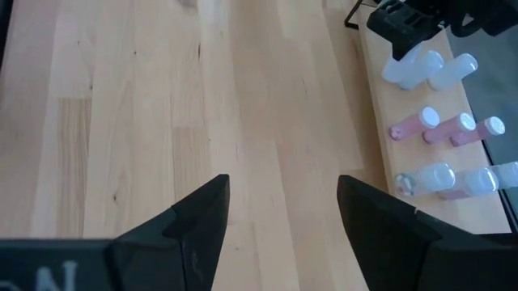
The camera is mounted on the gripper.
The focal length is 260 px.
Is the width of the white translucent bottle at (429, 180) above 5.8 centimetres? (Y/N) N
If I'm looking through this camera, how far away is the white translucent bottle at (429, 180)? That's 31.2 centimetres.
